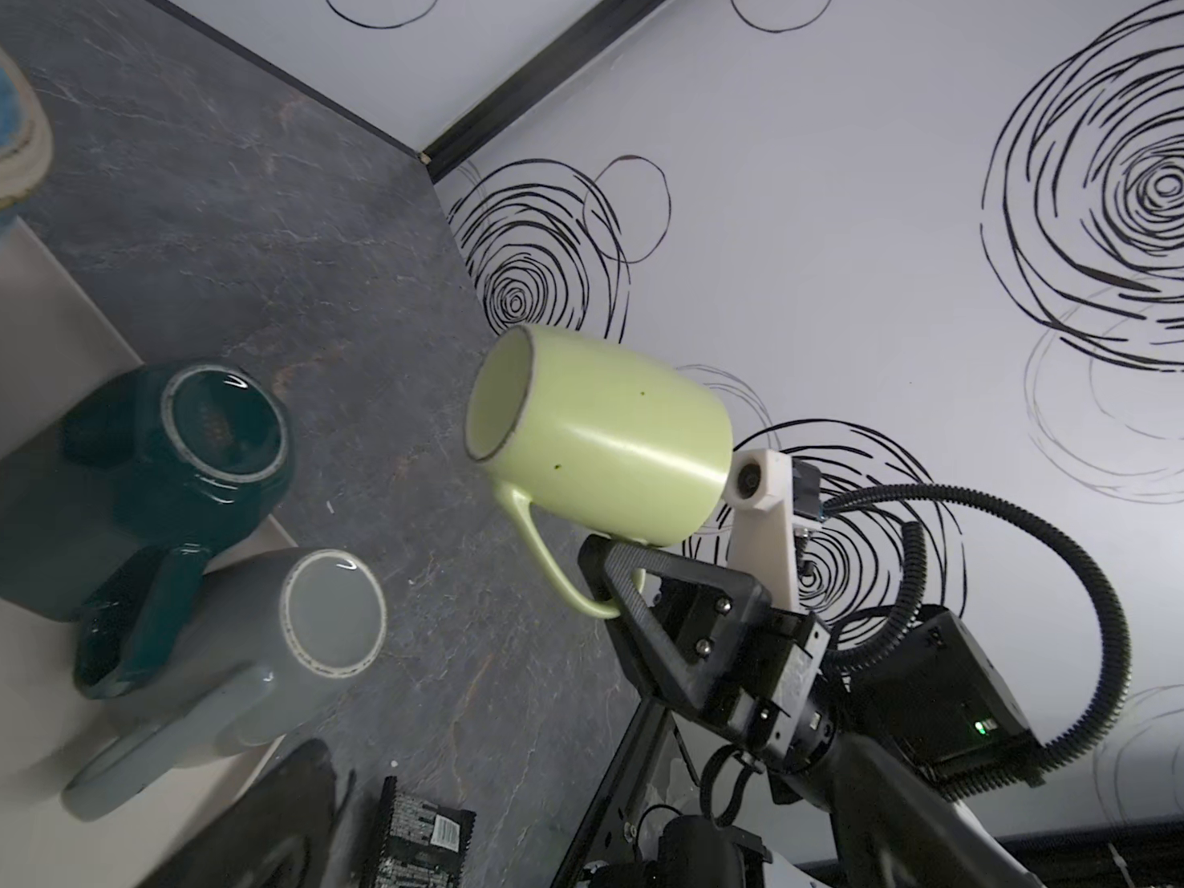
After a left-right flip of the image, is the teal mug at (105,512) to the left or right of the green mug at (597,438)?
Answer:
Right
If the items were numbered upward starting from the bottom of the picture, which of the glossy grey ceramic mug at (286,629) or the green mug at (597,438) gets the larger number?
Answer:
The green mug
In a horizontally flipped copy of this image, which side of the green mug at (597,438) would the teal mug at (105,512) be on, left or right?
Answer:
Right
